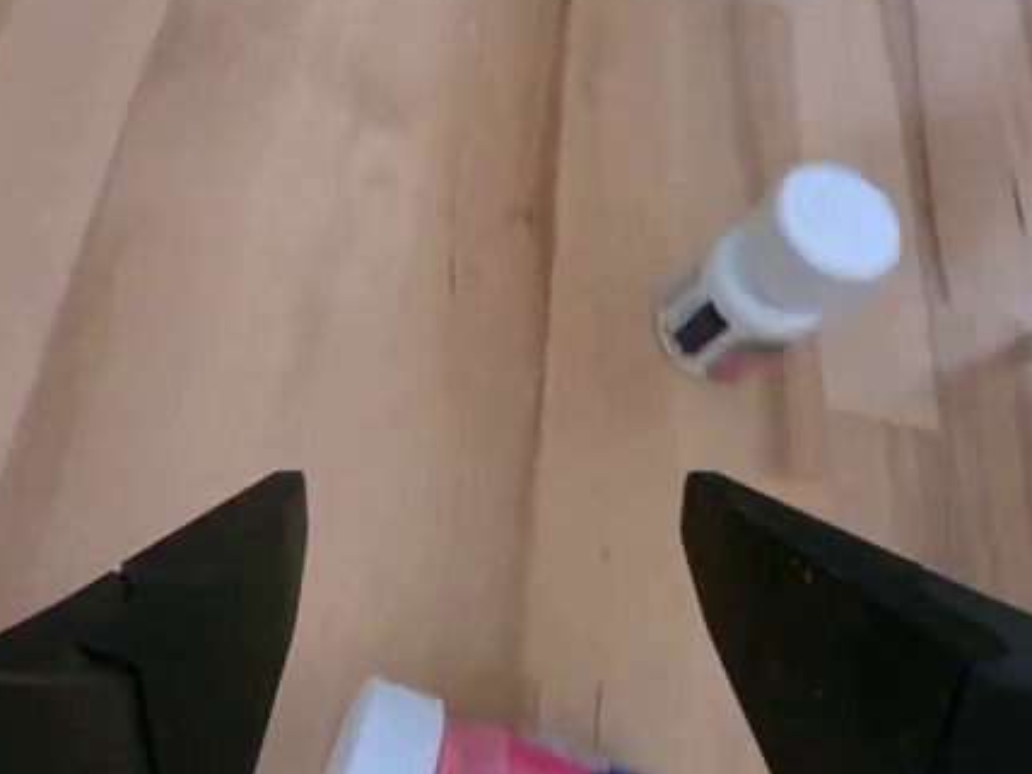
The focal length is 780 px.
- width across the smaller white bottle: 33 mm
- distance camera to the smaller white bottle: 185 mm
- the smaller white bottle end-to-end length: 71 mm
